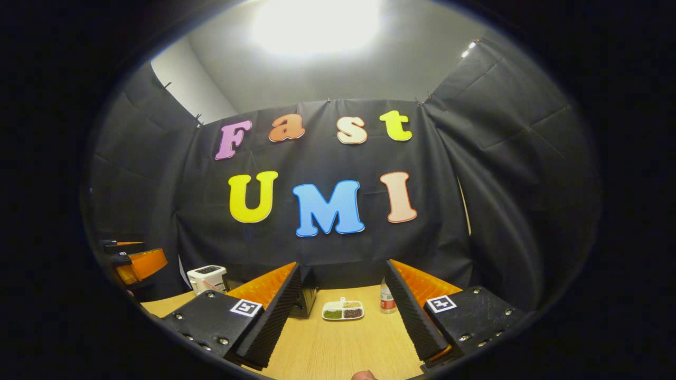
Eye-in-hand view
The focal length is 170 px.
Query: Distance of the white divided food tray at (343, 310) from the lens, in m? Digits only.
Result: 0.576
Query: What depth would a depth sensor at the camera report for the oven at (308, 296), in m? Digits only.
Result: 0.609
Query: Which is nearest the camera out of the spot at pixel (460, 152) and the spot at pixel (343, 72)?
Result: spot at pixel (460, 152)
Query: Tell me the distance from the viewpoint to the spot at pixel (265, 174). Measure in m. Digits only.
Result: 1.010
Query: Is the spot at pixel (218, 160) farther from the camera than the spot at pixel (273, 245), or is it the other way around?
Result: spot at pixel (218, 160)
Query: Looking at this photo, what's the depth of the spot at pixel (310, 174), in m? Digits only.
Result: 1.023
